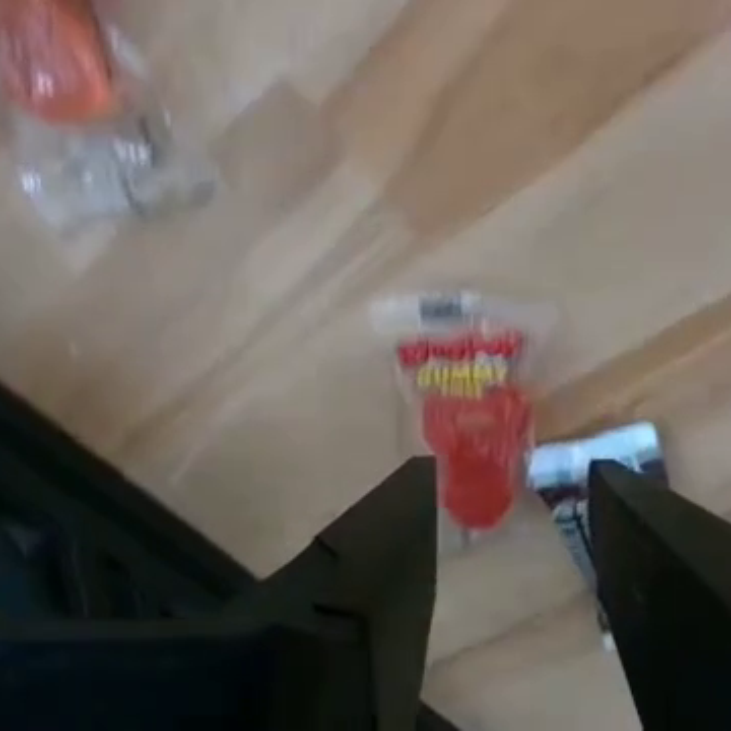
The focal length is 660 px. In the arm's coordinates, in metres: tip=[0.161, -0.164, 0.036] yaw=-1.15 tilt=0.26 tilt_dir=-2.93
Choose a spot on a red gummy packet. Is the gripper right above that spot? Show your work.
Red gummy packet: pixel (463, 336)
Where the gripper would land: (511, 350)
Offset right in the image ~ -0.011 m
Offset up in the image ~ 0.003 m
Image right, in the arm's axes = (cos(yaw), sin(yaw)) = (cos(-1.15), sin(-1.15)) = (0.408, -0.913)
Image up, in the arm's axes = (-sin(yaw), cos(yaw)) = (0.913, 0.408)
Move = offset right * image right + offset up * image up = -0.011 * (0.408, -0.913) + 0.003 * (0.913, 0.408) = (-0.002, 0.011) m
Goal = tip + move = (0.161, -0.164) + (-0.002, 0.011) = (0.159, -0.153) m
Distance to move = sqrt((-0.002)**2 + 0.011**2) = 0.011 m
Lined up (within 0.02 m)? 0.011 < 0.02, so yes
